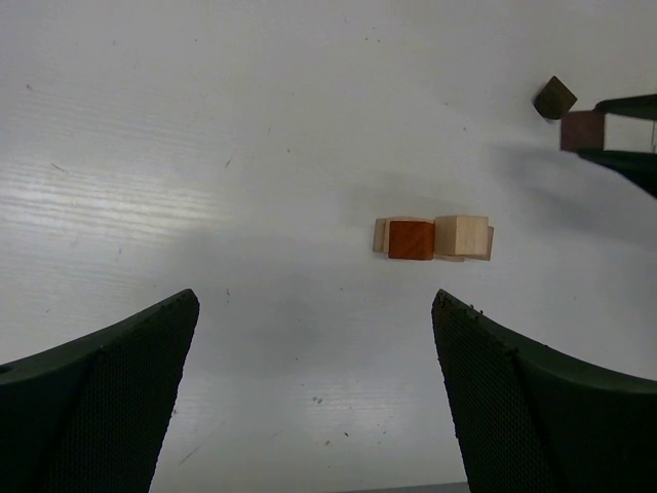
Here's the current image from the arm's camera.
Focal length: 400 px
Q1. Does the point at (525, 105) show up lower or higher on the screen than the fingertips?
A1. higher

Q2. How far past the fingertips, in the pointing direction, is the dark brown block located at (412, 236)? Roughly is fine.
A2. roughly 5 inches

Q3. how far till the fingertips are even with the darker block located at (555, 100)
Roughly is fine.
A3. roughly 12 inches

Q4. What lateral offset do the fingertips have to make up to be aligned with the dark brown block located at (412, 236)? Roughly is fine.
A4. 3 inches right

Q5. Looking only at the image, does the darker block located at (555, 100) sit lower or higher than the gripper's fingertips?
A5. higher

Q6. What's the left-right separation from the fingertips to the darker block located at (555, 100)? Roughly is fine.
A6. 9 inches right

